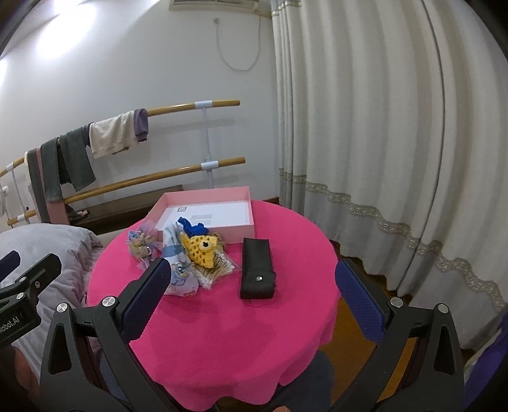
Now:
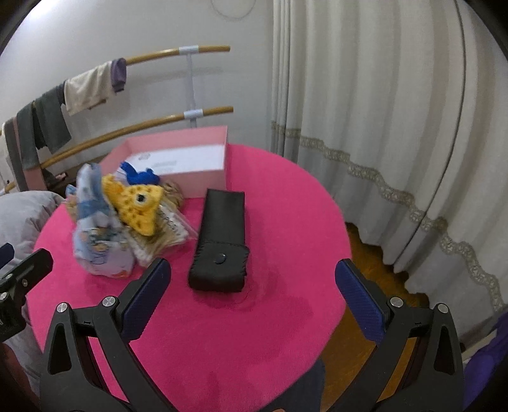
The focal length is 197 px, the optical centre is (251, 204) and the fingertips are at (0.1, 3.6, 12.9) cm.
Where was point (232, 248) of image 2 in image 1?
[265, 272]
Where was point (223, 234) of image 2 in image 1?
[258, 264]
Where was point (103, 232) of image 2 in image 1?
[182, 265]
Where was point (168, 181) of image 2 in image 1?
[215, 232]
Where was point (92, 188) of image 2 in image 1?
[176, 238]
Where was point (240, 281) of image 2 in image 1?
[271, 291]
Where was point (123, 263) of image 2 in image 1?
[194, 285]
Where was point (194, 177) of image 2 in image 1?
[232, 229]
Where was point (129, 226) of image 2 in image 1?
[194, 262]
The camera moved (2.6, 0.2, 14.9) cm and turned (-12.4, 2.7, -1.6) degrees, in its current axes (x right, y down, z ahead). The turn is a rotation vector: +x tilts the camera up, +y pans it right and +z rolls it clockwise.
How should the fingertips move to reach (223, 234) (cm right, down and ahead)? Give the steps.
Same point in image 1: (258, 264)
Lens distortion: small
Without the rotation = (258, 264) rotated by (12.4, -2.7, 1.6) degrees = (248, 220)
Parallax in x = 248 − 223 = 25 px
Pixels from centre = 248 − 251 = -3 px
Depth = (focal length × move right − pixels from centre × move ahead) / parallax = (197 × 2.6 − (-3) × 14.9) / 25 = (512.2 − (-44.7)) / 25 = 556.9 / 25 = 22.3 cm
Right of the camera = (x − centre x) × depth / focal length = (223 − 251) × 22.3 / 197 = -3.2 cm
Down from the camera = (y − centre y) × depth / focal length = (234 − 204) × 22.3 / 197 = 3.4 cm
Offset = (right, down, depth) − fingertips = (-3.2, 3.4, 22.3) − (0.1, 3.6, 12.9) = (-3.3, -0.2, 9.4) cm
Would the fingertips close on that exact spot? no
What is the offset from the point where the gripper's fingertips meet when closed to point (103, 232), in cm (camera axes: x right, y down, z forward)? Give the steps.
Same point in image 1: (182, 265)
Lens distortion: too large to triangulate
Depth ≈ 16.2 cm
Right of the camera ≈ -15.6 cm
Down from the camera ≈ 2.9 cm
Offset = (right, down, depth) − fingertips = (-15.6, 2.9, 16.2) − (0.1, 3.6, 12.9) = (-15.7, -0.7, 3.3) cm
Would the fingertips close on that exact spot? no
